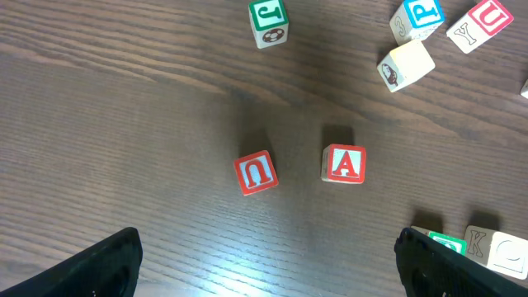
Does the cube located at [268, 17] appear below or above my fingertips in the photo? above
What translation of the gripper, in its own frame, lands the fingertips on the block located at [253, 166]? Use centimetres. left 0.9 cm, down 3.6 cm, forward 11.8 cm
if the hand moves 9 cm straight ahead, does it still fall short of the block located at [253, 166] yes
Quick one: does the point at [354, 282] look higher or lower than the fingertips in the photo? lower
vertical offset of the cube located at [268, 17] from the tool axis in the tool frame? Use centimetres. up 7.2 cm
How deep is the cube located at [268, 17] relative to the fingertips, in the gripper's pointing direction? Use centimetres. 19.2 cm
